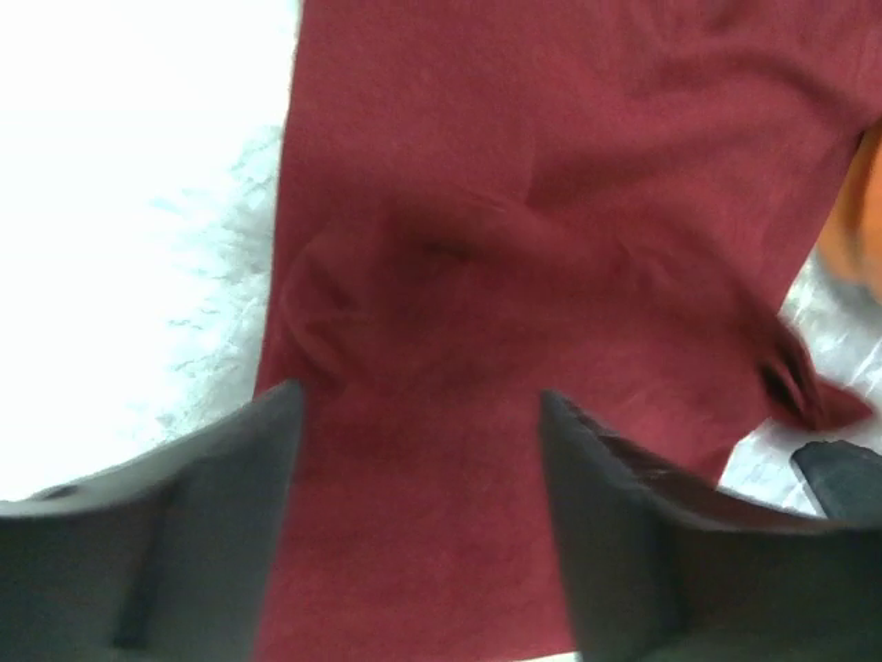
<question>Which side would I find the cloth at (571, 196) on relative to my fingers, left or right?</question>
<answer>Going by the photo, right.</answer>
